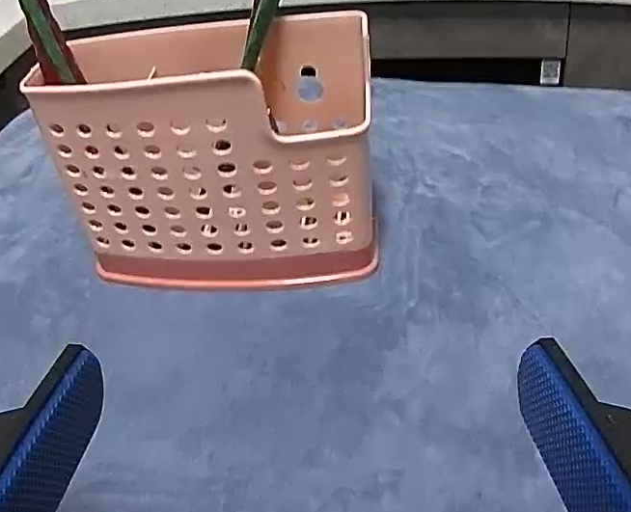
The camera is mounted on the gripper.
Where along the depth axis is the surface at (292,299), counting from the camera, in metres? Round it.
Looks like 0.36 m.

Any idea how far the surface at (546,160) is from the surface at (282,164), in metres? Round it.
0.23 m or so.

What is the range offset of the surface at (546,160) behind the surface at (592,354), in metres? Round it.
0.13 m, approximately.

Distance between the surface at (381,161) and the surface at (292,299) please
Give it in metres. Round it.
Roughly 0.15 m in a straight line.

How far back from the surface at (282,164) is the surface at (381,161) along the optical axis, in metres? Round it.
by 0.14 m

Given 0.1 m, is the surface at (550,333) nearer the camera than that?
No.

